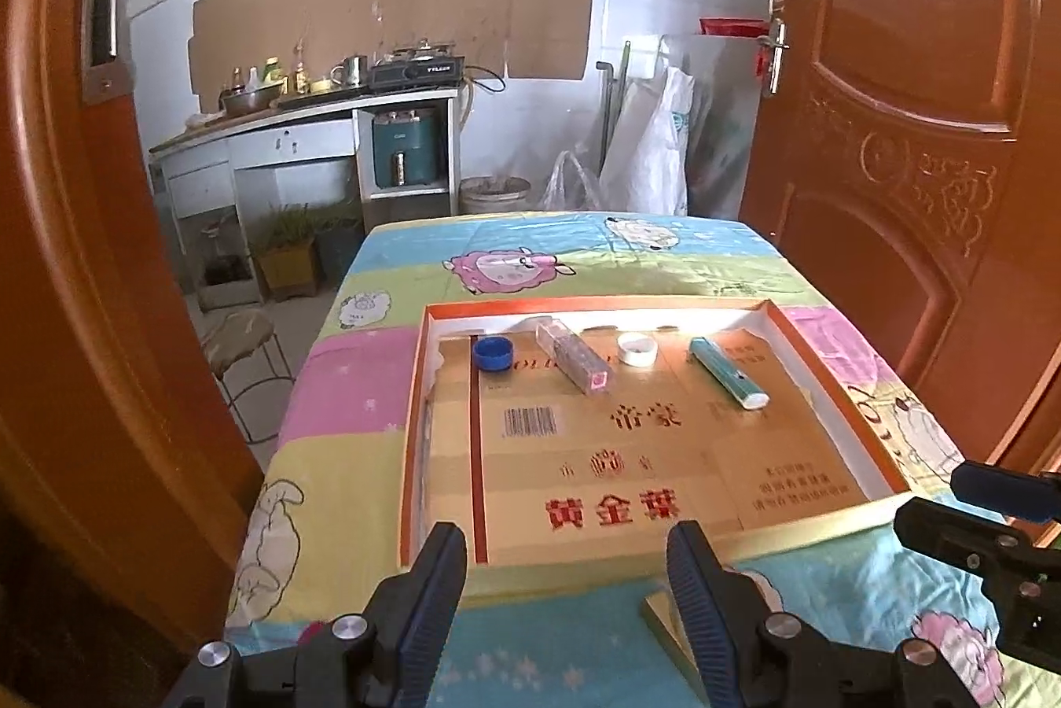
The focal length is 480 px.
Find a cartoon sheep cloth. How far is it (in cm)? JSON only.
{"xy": [511, 271], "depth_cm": 48.2}
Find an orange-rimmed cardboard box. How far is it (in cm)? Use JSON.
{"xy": [563, 488], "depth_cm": 27.5}
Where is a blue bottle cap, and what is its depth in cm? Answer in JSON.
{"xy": [493, 352], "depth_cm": 36.4}
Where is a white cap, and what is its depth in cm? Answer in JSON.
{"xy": [637, 349], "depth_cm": 37.9}
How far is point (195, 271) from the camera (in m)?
1.49
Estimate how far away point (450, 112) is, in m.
1.33
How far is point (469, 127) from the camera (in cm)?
171.9
